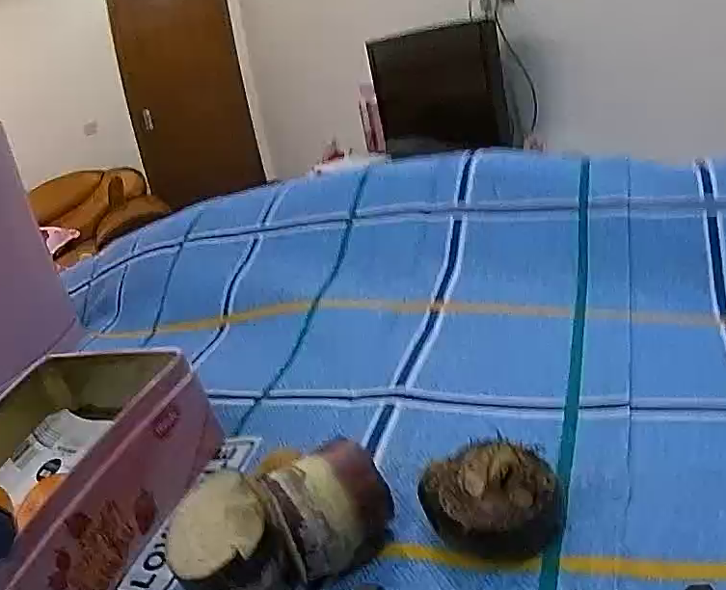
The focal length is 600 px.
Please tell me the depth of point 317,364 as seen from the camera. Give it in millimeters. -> 312 millimeters
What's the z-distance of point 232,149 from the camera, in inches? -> 174.7 inches
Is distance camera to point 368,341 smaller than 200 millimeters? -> no
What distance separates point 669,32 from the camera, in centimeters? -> 121.5 centimeters
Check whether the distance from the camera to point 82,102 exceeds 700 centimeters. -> no
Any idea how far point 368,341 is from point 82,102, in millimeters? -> 4382 millimeters
